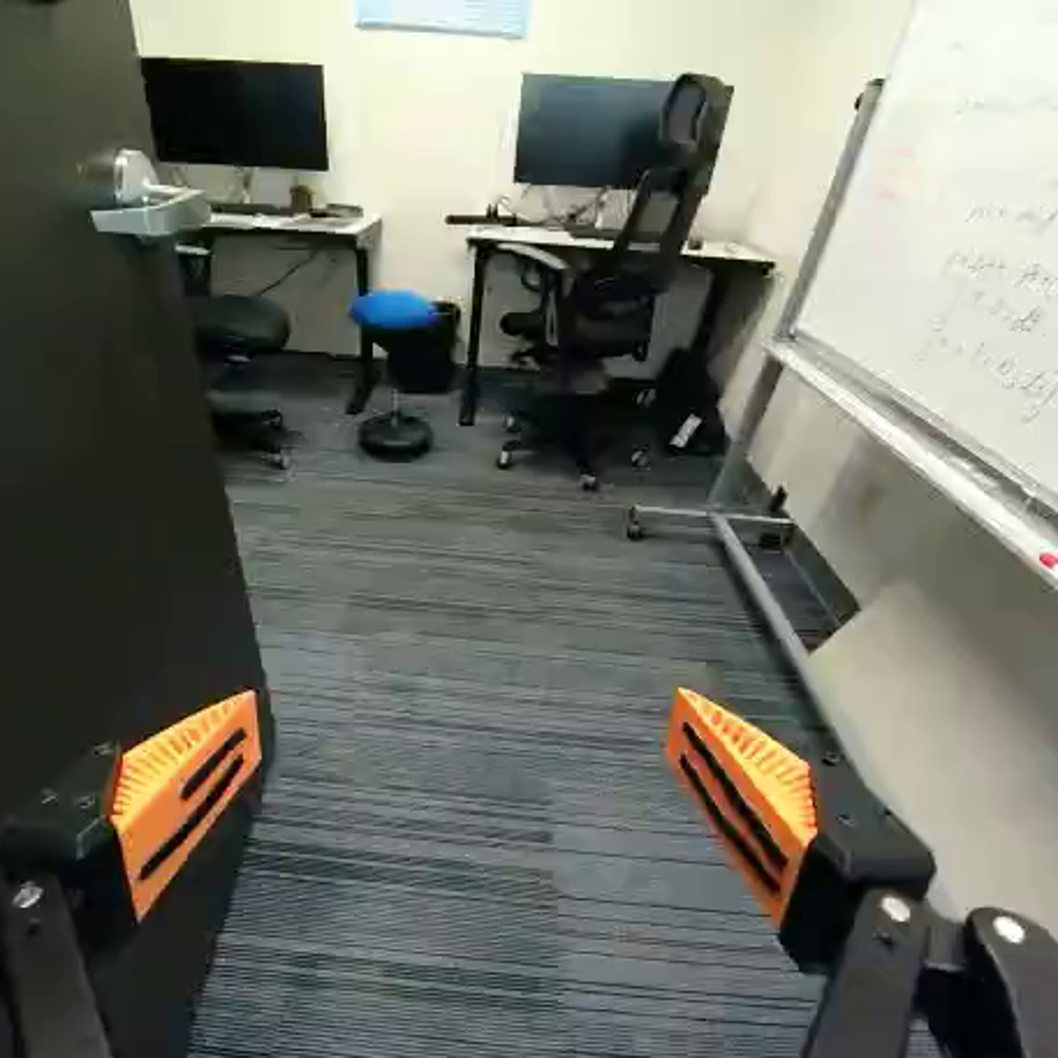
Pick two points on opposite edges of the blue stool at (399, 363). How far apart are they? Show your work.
True span ≈ 61.3 cm
Edge pixels: (392, 459), (405, 293)
Span in the image = √((405 - 392)² + (459 - 293)²) = 167 px
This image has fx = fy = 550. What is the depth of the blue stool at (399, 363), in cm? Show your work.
Depth = focal length · true span / span in the image = 550 · 61.3 / 167 = 201.9 cm
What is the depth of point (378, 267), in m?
2.78
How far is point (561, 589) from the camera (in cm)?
167.9
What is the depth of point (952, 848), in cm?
97.1
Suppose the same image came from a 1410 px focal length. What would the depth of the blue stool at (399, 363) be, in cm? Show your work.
Depth = focal length · true span / span in the image = 1410 · 61.3 / 167 = 517.6 cm
